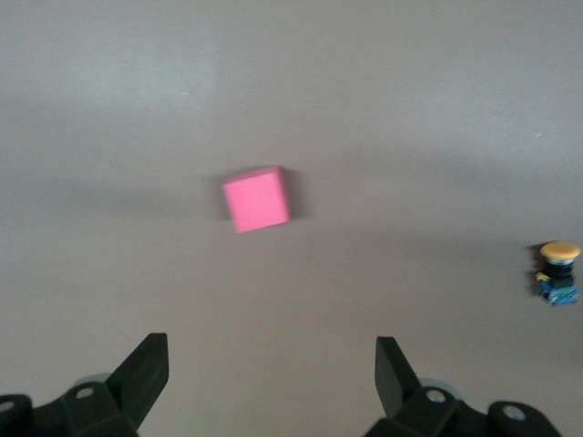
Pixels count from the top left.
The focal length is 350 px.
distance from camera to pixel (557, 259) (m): 0.445
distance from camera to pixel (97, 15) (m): 0.402
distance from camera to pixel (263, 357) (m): 0.530
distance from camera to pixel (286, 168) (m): 0.448
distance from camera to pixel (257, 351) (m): 0.528
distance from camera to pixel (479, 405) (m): 0.547
